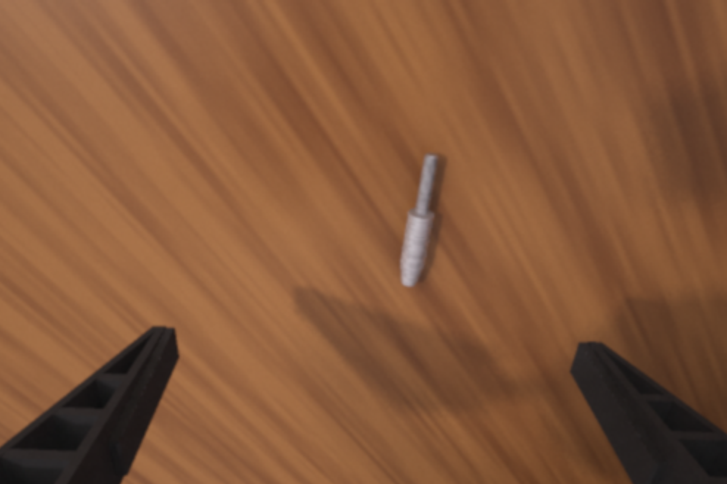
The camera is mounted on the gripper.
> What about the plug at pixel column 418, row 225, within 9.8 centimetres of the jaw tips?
yep
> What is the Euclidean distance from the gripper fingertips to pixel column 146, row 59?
9.4 centimetres
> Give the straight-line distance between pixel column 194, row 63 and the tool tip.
8.6 centimetres
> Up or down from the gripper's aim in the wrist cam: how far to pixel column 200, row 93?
up 5.2 centimetres
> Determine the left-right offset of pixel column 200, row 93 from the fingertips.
left 4.6 centimetres
